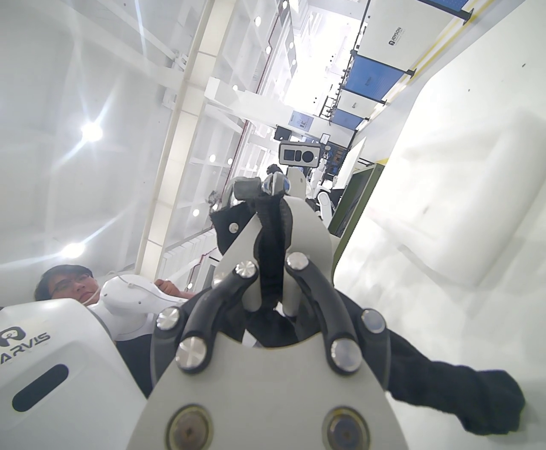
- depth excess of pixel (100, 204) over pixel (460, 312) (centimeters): 347
